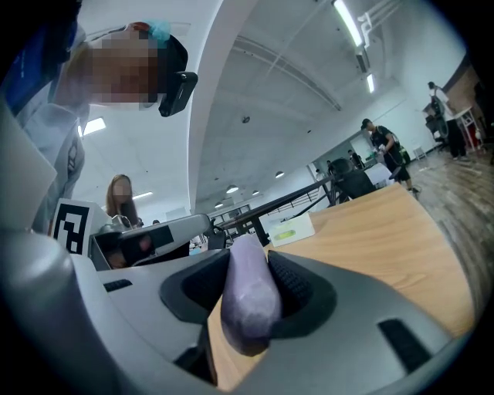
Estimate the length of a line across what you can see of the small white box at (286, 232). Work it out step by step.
Physical size ≈ 23.7 cm
Opposite edges: (271, 238), (312, 223)
Apparent size = √((312 - 271)² + (238 - 223)²) = 44 px
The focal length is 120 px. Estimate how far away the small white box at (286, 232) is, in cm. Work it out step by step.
Depth = focal length · physical size / apparent size = 120 · 23.7 / 44 = 64.6 cm
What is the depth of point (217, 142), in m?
3.605
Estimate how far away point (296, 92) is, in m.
2.543
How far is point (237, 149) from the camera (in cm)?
444.3
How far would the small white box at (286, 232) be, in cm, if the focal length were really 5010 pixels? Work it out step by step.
Depth = focal length · physical size / apparent size = 5010 · 23.7 / 44 = 2698.6 cm
